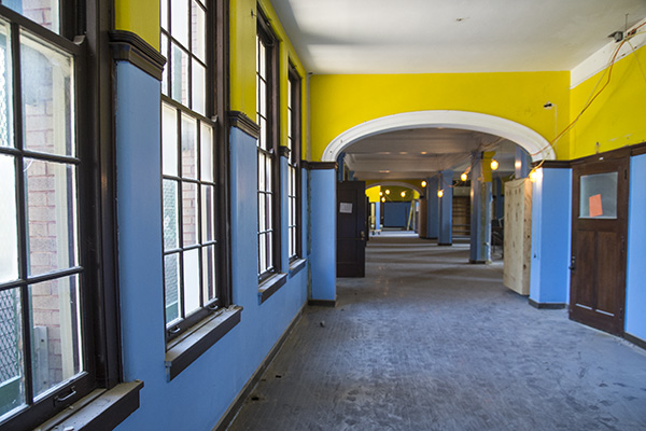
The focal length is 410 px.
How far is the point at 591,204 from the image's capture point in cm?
524

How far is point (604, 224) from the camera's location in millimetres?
5020

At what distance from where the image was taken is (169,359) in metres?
2.00

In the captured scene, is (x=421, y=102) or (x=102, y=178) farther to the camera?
(x=421, y=102)

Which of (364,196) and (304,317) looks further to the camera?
(364,196)

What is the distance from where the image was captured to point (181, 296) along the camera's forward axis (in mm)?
2361

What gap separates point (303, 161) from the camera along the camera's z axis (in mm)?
5977

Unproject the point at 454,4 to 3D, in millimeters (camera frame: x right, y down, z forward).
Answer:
(1279, -2041, 4012)

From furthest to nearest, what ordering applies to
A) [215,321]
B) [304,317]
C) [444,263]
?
[444,263] > [304,317] > [215,321]

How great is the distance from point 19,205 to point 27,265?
0.19 meters

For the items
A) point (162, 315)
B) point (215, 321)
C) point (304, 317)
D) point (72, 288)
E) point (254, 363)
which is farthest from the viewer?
point (304, 317)

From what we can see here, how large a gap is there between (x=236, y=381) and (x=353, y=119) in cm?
433

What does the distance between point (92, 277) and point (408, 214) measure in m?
32.1

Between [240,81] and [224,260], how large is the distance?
1.32 m

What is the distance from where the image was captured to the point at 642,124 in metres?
4.40

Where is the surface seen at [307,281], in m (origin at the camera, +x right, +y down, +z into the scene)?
(-0.24, 1.00, 6.23)

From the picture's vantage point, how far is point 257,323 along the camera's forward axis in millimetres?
3568

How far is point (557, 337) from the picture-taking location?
4.87 metres

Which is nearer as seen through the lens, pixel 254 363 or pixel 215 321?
pixel 215 321

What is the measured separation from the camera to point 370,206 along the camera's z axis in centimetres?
2830

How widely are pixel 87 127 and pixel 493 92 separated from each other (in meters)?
5.82

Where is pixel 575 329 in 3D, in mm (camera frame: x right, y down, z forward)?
(3177, 1430, 5207)

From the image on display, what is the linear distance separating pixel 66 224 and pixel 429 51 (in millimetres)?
4876
